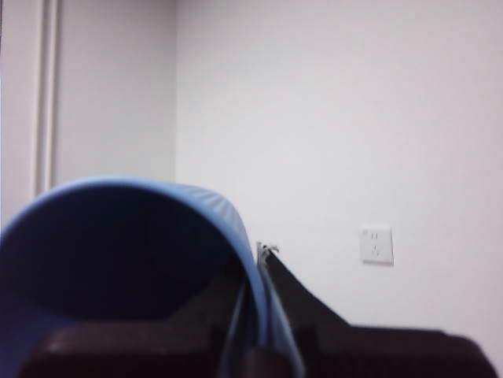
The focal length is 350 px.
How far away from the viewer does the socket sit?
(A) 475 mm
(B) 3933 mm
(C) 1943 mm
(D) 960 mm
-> D
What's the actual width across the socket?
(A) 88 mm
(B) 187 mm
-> A
